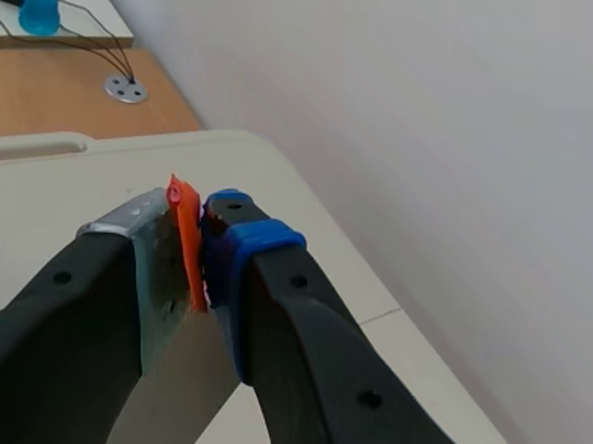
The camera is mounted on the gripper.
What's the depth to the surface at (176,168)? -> About 59.5 centimeters.
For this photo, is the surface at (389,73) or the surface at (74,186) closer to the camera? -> Closer: the surface at (74,186)
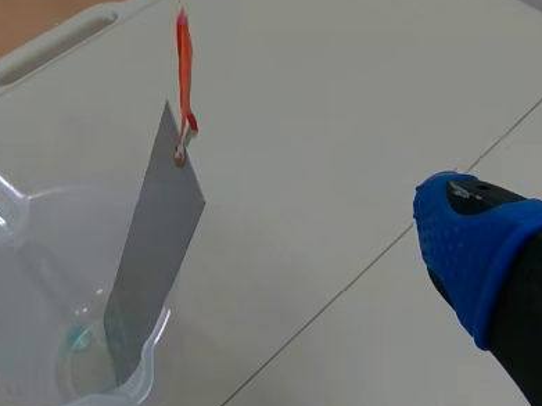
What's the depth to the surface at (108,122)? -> About 35.2 centimeters.
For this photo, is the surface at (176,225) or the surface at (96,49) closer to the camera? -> Closer: the surface at (176,225)
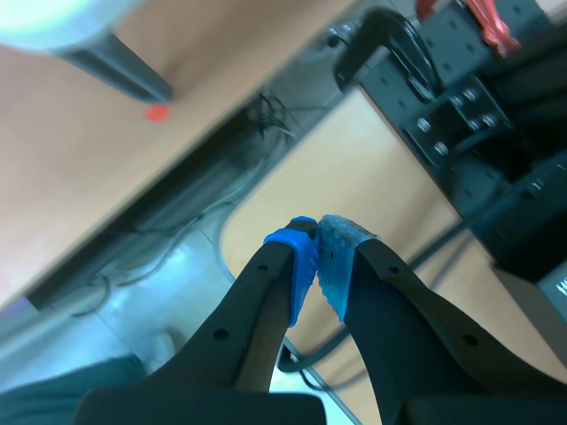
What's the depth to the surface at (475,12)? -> About 35.2 centimeters.
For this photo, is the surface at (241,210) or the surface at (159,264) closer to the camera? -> Closer: the surface at (241,210)
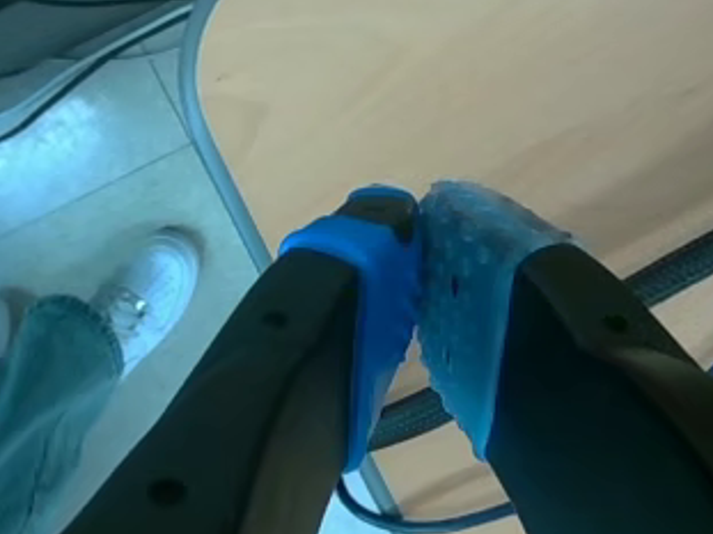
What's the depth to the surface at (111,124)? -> About 109.6 centimeters.
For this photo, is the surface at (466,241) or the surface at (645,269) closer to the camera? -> Closer: the surface at (466,241)
